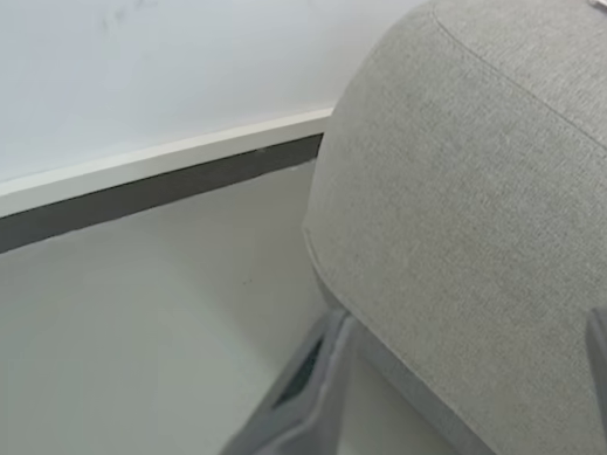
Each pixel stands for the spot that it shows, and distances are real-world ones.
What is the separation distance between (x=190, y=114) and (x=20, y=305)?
233 millimetres

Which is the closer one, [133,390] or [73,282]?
[133,390]

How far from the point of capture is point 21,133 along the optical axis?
21.18 inches

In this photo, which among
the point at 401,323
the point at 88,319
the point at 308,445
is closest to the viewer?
the point at 308,445

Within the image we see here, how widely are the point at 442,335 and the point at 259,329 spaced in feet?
0.767

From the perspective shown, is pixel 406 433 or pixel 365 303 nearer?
pixel 365 303

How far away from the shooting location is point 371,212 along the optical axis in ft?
1.318

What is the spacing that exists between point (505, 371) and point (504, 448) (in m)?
0.069

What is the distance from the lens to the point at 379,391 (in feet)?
1.743

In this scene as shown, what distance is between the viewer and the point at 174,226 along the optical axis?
0.654m

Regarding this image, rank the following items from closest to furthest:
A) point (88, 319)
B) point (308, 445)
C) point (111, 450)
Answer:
point (308, 445) → point (111, 450) → point (88, 319)

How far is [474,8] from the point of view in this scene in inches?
14.52

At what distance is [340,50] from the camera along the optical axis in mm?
697

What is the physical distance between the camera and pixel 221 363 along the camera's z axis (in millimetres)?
536

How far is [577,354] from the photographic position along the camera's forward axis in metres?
0.297

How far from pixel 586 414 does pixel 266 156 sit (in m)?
0.507

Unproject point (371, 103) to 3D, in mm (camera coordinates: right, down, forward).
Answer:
(45, -82, 389)

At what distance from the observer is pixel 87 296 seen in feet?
1.865

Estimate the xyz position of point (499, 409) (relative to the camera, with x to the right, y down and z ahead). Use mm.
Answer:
(129, 123, 358)

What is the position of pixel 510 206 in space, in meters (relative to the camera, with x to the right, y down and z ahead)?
(0.118, -0.013, 0.316)

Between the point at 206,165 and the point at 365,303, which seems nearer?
the point at 365,303

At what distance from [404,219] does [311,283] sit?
0.852 feet

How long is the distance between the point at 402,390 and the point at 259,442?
408 mm
